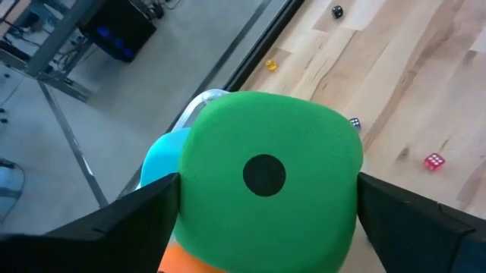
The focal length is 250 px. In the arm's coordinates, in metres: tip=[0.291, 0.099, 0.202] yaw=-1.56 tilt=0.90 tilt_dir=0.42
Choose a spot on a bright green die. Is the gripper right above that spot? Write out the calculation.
Bright green die: pixel (269, 174)
Spot straight below the gripper: (267, 181)
Offset right in the picture ≈ 0.005 m
Offset up in the picture ≈ -0.001 m
Picture right, in the arm's axes = (cos(yaw), sin(yaw)) = (cos(-1.56), sin(-1.56)) = (0.011, -1.000)
Picture up, in the arm's axes = (-sin(yaw), cos(yaw)) = (1.000, 0.011)
Move = offset right × picture right + offset up × picture up = 0.005 × (0.011, -1.000) + (-0.001) × (1.000, 0.011) = (-0.001, -0.005) m
Goal = tip + move = (0.291, 0.099) + (-0.001, -0.005) = (0.290, 0.094) m
Length of the move = √((-0.001)² + (-0.005)²) = 0.005 m
Lined up (within 0.02 m)? 0.005 < 0.02, so yes
